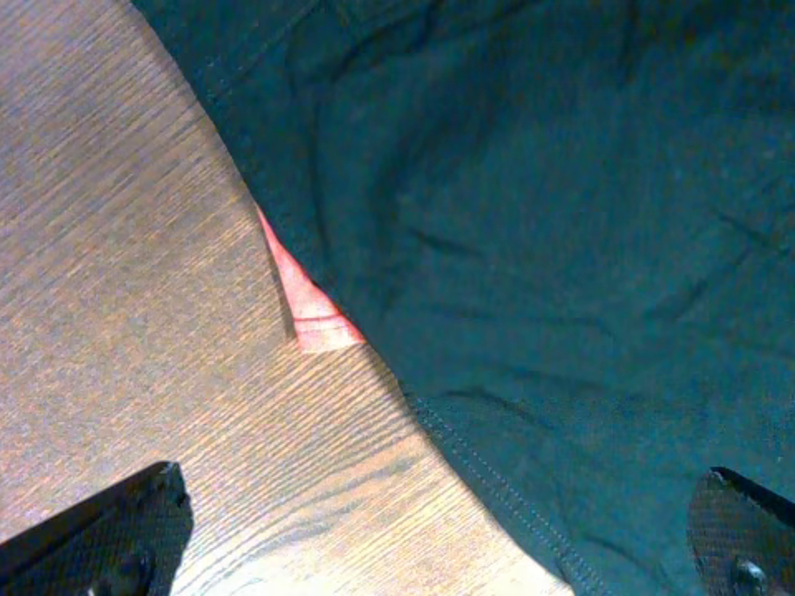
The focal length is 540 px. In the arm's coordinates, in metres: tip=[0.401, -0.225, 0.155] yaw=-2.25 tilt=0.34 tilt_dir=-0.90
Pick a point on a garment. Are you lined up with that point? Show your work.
Garment: at (615, 199)
Where the gripper would land: (415, 342)
Gap right in the picture ≈ 0.086 m
Gap up in the picture ≈ 0.063 m
Picture right, in the arm's axes = (cos(yaw), sin(yaw)) = (cos(-2.25), sin(-2.25)) = (-0.628, -0.778)
Picture up, in the arm's axes = (-sin(yaw), cos(yaw)) = (0.778, -0.628)
Move = gap right * picture right + gap up * picture up = 0.086 * (-0.628, -0.778) + 0.063 * (0.778, -0.628) = (-0.005, -0.106) m
Goal = tip + move = (0.401, -0.225) + (-0.005, -0.106) = (0.396, -0.331) m
Distance to move = sqrt((-0.005)^2 + (-0.106)^2) = 0.106 m
Lined up (within 0.02 m)? 0.106 >= 0.02, so no
